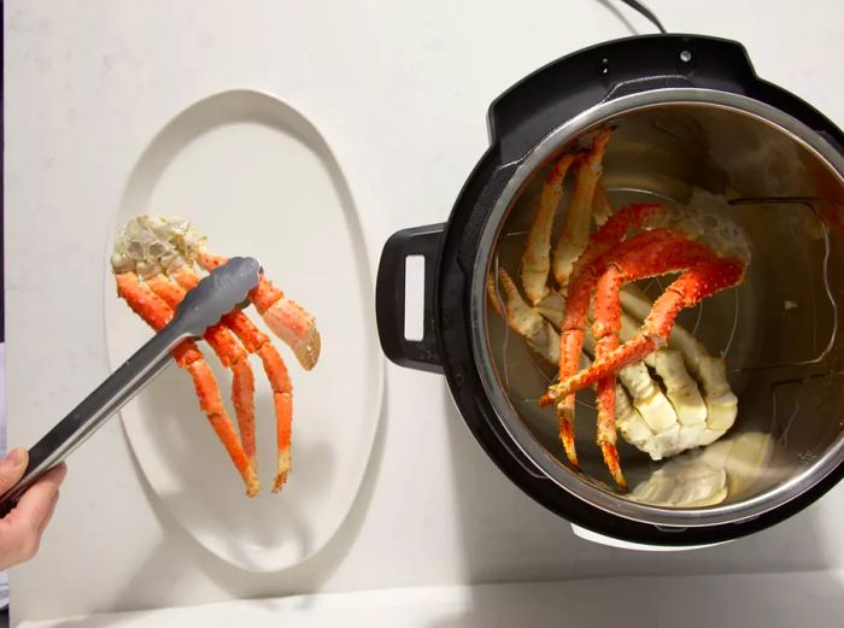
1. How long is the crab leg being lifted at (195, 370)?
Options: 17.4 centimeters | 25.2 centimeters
17.4 centimeters
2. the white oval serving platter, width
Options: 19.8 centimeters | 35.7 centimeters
19.8 centimeters
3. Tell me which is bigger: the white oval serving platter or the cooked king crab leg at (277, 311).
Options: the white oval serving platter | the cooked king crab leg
the white oval serving platter
